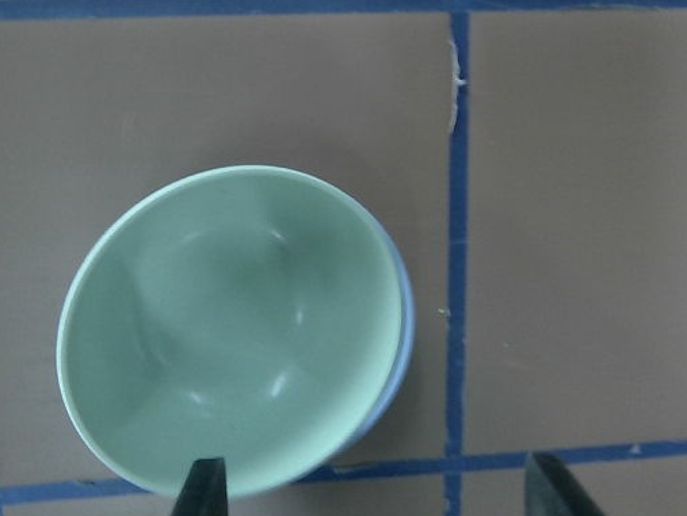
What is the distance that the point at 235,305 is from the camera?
30.1cm

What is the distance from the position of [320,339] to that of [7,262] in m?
0.155

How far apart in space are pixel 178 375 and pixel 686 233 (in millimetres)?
268

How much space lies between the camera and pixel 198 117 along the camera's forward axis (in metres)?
0.297

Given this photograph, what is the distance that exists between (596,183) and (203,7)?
21.1 cm

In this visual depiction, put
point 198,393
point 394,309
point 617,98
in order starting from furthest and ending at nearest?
point 617,98 > point 198,393 > point 394,309

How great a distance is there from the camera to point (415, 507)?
1.115 ft

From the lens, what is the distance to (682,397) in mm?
347

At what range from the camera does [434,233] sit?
0.318 m

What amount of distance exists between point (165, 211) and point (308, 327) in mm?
91

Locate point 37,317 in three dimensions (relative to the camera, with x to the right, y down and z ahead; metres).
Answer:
(-0.150, 0.029, 0.303)

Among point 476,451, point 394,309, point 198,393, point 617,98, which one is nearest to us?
point 394,309

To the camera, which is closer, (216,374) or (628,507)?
(216,374)

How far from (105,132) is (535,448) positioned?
0.275 metres

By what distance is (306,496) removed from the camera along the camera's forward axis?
332 millimetres

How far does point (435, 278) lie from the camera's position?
0.322 metres

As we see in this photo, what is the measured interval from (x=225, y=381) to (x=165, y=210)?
0.094 metres

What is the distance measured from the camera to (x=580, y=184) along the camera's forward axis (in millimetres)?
322

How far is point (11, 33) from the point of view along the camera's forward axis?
283 millimetres

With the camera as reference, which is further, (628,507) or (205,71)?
(628,507)

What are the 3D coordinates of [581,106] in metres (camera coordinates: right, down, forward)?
(0.118, -0.075, 0.316)

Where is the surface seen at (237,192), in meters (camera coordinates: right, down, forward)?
(-0.045, -0.027, 0.264)

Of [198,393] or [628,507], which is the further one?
[628,507]
